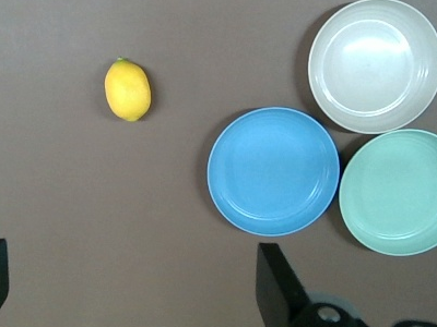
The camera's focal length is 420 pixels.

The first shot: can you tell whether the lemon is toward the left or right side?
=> left
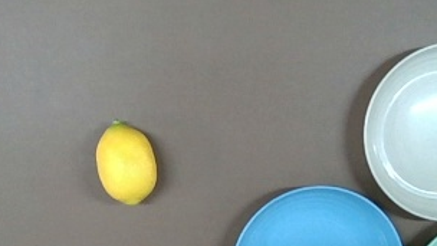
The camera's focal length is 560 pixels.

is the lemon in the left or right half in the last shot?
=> left
